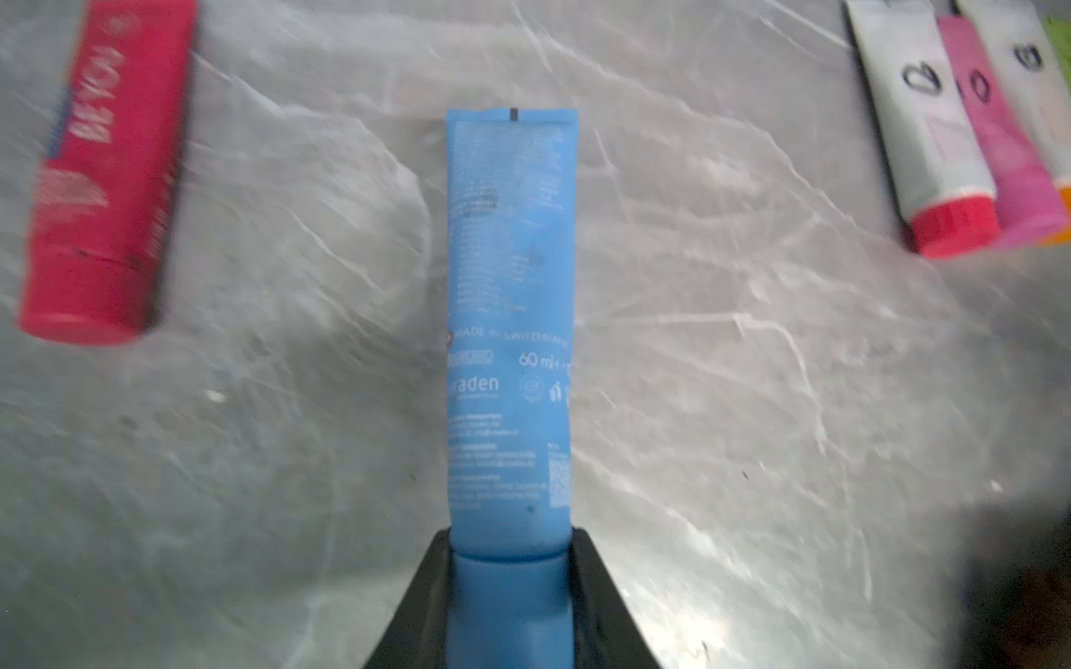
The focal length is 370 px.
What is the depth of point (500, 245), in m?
0.098
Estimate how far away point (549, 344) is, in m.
0.093
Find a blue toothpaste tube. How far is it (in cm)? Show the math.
Pixel: (511, 228)
Edges: (448, 388), (569, 388)
Span in the image = 569 − 448 = 121 px
Actual span ≈ 3.0 cm
Depth = focal length × actual span / span in the image = 370 × 3.0 / 121 = 9.2 cm
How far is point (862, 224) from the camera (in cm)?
20.6
